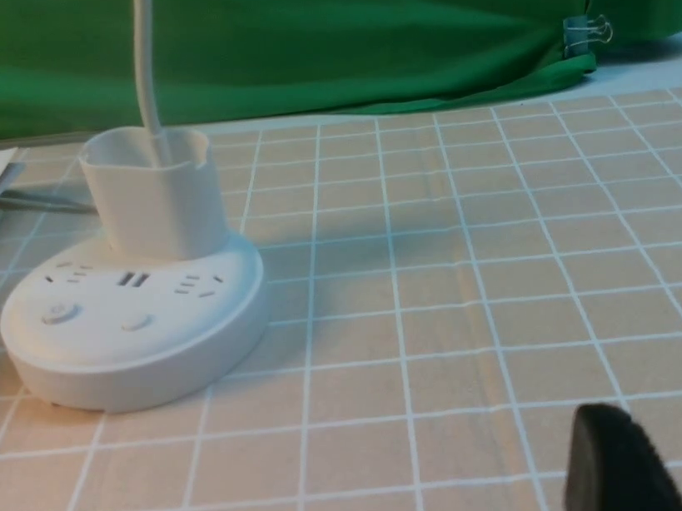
[request] What's the range from the camera to the binder clip at (588, 31)? In mm, please. Tell me briefly.
[reply] Approximately 616 mm.
[request] Compare the depth of the surface at (283, 447) and the surface at (366, 285); which is closer to the camera? Tell me briefly.
[reply] Going with the surface at (283, 447).
[request] the surface at (332, 267) further than 200 mm from cam
(Y/N)
[reply] Y.
[request] So is the surface at (52, 338) further from the camera than 900 mm, would you say? (Y/N)
[reply] N.
[request] Distance from camera: which is greater, the surface at (425, 273) or the surface at (447, 195)? Tell me briefly.
[reply] The surface at (447, 195), I'd say.
